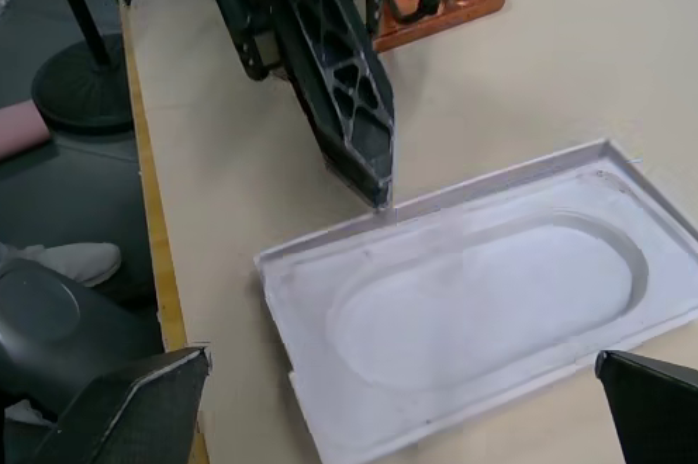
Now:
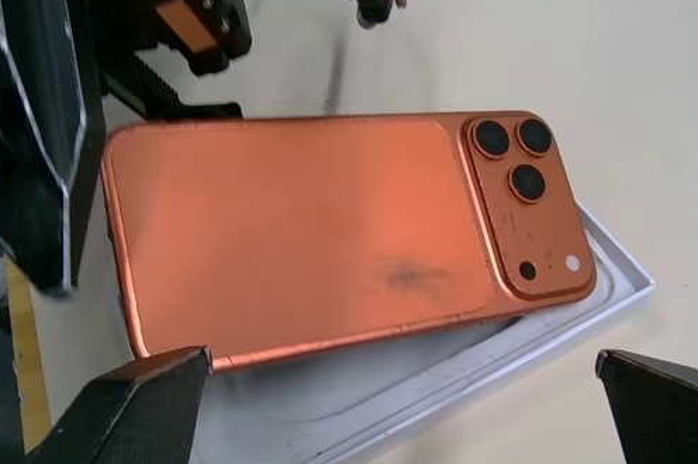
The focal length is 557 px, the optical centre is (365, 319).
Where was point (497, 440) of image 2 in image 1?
[596, 423]
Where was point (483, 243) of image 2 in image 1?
moved
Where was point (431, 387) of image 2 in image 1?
[534, 368]
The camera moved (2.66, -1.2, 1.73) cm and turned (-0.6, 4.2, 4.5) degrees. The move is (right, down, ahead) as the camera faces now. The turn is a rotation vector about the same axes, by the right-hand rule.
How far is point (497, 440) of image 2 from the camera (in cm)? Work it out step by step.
In image 1: (596, 423)
Lens distortion: small
Without the rotation = (596, 423) rotated by (0.6, -4.2, -4.5) degrees = (556, 398)
Shift in x = 556 - 497 = 59 px
Pixels from centre = 556 - 365 = 191 px
Depth = (focal length * move right - pixels from centre * move ahead) / shift = (557 * 2.66 - 191 * 1.73) / 59 = (1481.62 - 330.43) / 59 = 1151.19 / 59 = 19.5 cm
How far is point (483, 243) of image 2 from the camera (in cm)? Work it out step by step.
In image 1: it moved, so can't triangulate
Depth by eye ~ 19.0 cm
